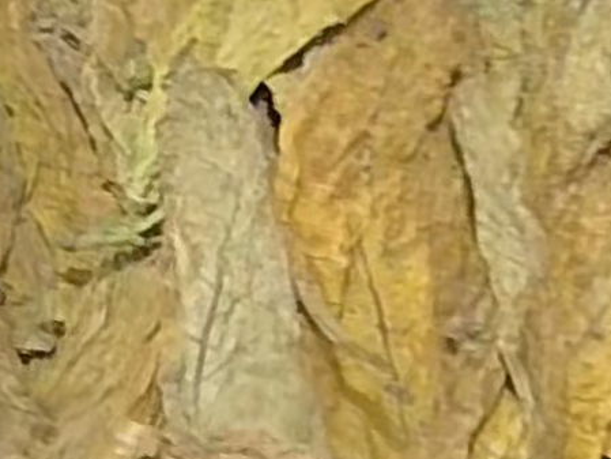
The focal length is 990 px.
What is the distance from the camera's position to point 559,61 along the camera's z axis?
716 mm

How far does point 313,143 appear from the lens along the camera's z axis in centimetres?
64.9

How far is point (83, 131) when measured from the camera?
0.693m

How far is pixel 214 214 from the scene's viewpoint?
2.049 feet

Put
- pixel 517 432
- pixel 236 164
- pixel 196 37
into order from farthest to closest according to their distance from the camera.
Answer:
pixel 196 37
pixel 236 164
pixel 517 432

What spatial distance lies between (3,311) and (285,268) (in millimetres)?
186

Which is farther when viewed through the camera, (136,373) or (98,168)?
(98,168)

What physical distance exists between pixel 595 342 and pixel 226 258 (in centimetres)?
22.7

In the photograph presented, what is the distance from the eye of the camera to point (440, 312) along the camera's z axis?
2.033 feet

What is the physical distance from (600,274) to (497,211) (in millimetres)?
73

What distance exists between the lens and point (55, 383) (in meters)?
0.612

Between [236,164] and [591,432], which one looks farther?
[236,164]

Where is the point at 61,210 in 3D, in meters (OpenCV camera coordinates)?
(-0.164, -0.013, 0.667)

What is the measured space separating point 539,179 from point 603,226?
0.054m

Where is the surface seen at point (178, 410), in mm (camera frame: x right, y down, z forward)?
(-74, 105, 576)

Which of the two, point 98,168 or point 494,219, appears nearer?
point 494,219

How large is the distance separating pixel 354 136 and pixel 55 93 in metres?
0.212

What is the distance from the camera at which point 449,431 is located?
568 millimetres

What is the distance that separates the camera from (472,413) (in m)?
0.568

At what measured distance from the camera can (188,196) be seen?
635 millimetres

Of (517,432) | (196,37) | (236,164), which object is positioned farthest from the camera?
(196,37)

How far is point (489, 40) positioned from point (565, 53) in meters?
0.069

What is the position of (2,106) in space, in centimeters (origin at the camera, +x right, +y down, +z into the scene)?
(-20.4, -8.2, 66.7)
